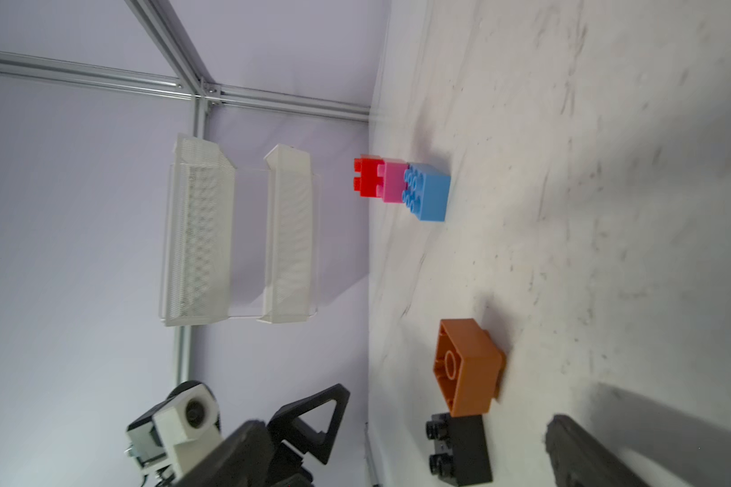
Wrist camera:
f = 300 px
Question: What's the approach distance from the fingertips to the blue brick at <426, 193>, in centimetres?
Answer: 14.9 centimetres forward.

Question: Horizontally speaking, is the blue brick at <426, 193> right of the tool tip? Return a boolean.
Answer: true

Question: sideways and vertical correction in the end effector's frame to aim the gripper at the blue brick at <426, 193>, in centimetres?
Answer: Move 1.4 centimetres right and 3.3 centimetres up.

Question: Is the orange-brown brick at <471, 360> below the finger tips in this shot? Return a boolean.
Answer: False.

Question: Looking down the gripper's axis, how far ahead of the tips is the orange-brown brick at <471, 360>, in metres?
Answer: Close to 0.042 metres.

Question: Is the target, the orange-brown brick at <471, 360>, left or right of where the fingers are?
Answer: Pretty sure it's right.

